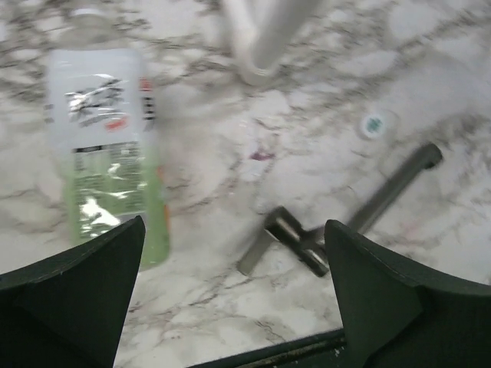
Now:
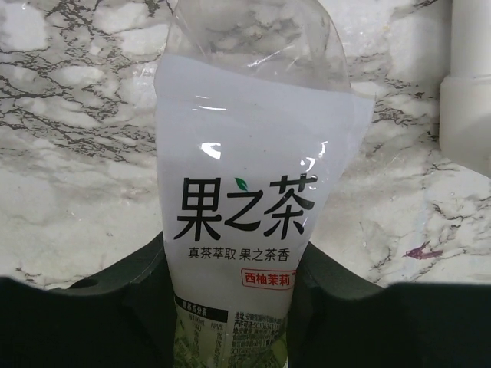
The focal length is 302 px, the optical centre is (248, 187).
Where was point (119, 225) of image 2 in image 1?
[48, 149]
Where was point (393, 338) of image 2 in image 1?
on the gripper
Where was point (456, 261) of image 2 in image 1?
[288, 161]
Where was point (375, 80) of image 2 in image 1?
[197, 48]
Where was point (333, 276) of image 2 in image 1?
on the gripper
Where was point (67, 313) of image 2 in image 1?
on the gripper
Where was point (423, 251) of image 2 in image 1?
[262, 154]
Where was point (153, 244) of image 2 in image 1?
on the gripper
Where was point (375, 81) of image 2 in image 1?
[197, 48]
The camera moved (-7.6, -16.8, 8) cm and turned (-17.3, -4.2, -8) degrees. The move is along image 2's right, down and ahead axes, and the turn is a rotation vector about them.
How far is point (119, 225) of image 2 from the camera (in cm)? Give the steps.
Same point in image 1: (48, 149)
Lens distortion: small
Corrected for the turn = (48, 149) rotated by (17.3, 4.2, 8) degrees = (74, 25)
Parallax in y = 25 - 225 = -200 px
Pixels from centre = 25 - 187 = -162 px
Depth = (focal length * move down - pixels from centre * move ahead) / parallax = (302 * (-16.8) - (-162) * 8) / (-200) = (-5073.6 - (-1296)) / (-200) = -3777.6 / (-200) = 18.9 cm
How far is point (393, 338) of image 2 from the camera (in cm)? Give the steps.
Same point in image 1: it moves with the camera, so can't triangulate
Depth ≈ 3.6 cm
